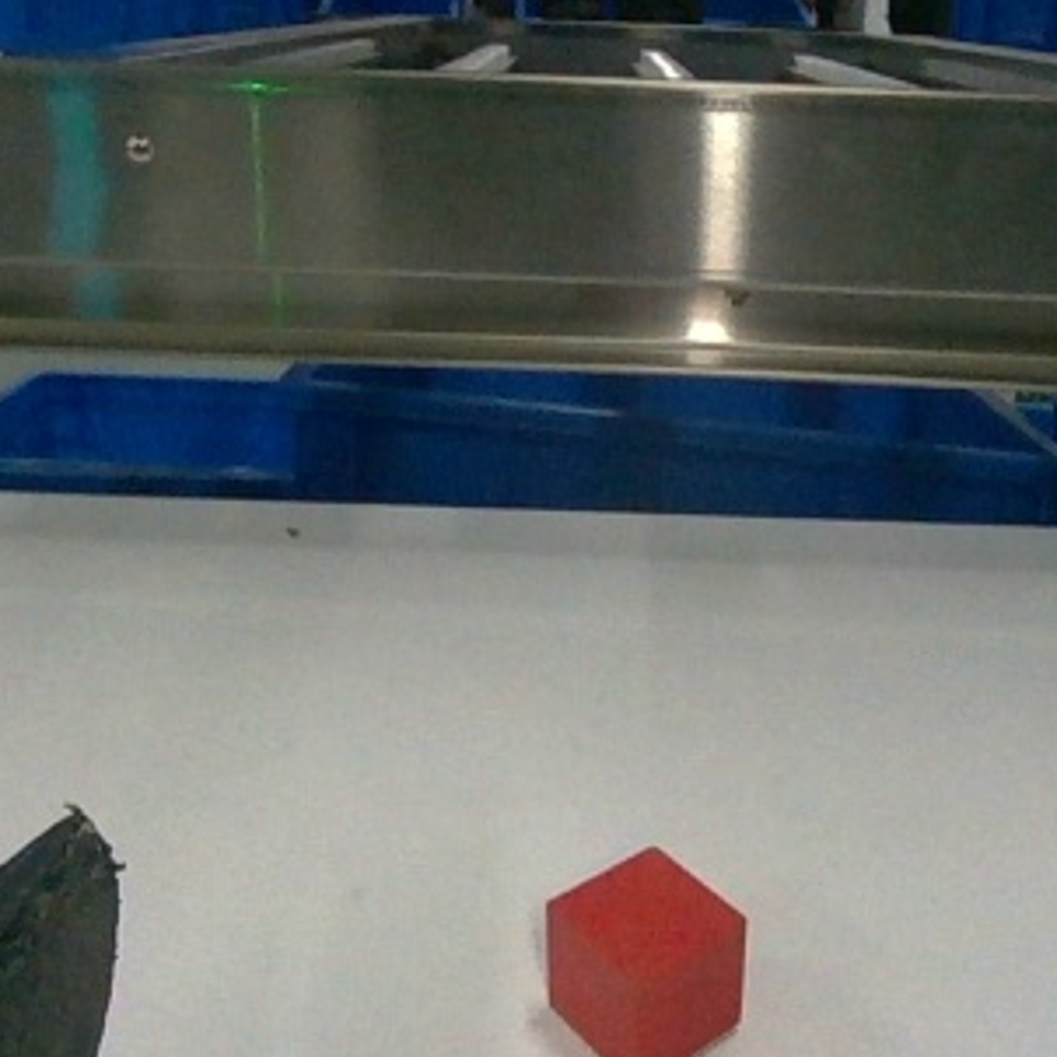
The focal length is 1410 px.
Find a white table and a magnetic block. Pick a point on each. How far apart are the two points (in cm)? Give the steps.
White table: pixel (1002, 708), depth ~ 47.5 cm
Magnetic block: pixel (642, 967), depth ~ 32.1 cm
Difference in the image plane ~ 13.5 cm
Depth difference = 47.5 - 32.1 = 15.4 cm
Total distance = sqrt(difference in the image plane**2 + depth difference**2) = sqrt(13.5**2 + 15.4**2) = 20.5 cm
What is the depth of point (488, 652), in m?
0.487
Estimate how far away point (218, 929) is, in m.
0.373
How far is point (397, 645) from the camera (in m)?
0.489
